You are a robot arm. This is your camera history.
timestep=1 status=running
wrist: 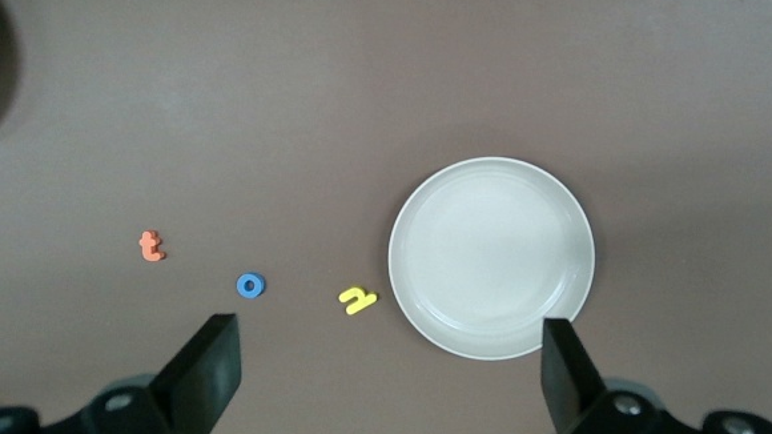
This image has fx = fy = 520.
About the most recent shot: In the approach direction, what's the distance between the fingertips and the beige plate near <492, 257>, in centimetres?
34.0 cm

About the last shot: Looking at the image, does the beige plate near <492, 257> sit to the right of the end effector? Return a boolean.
True

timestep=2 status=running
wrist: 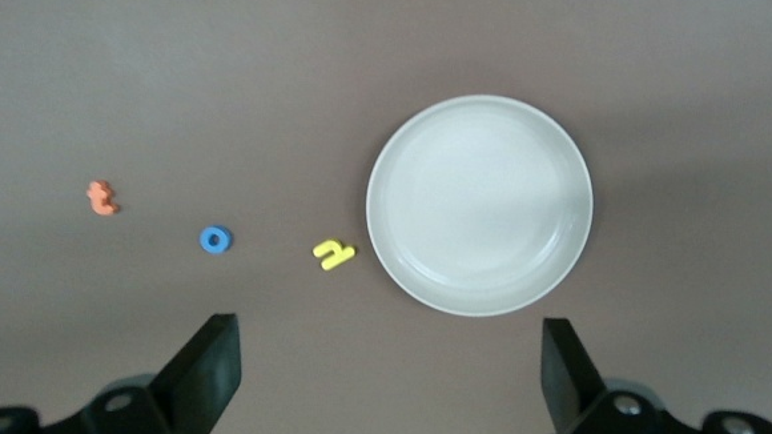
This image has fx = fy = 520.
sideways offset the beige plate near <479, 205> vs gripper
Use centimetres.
Right 6.0 cm

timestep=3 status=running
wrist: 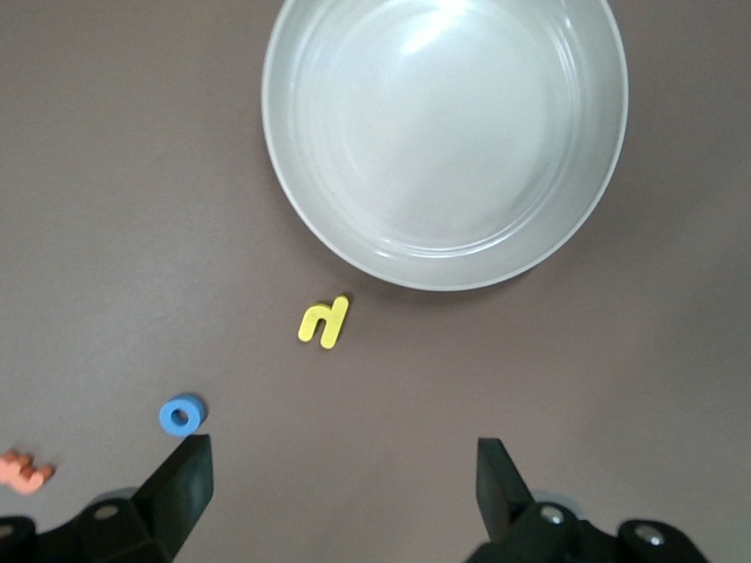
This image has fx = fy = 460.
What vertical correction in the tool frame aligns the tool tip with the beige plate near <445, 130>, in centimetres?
Up 13.6 cm

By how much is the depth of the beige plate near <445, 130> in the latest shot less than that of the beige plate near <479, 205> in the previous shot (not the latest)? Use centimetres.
20.5 cm

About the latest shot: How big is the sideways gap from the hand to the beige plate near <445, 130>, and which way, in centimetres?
Right 5.1 cm

